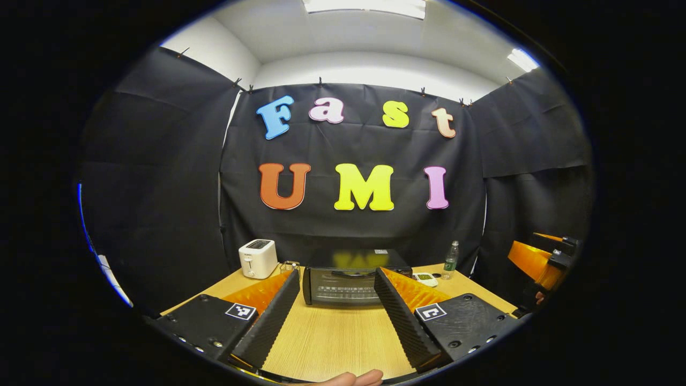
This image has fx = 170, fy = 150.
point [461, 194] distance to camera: 84.6cm
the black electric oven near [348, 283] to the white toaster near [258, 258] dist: 36.0cm
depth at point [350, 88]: 94.4cm
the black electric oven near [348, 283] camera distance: 42.9cm
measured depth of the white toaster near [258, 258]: 56.0cm
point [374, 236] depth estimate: 84.8cm
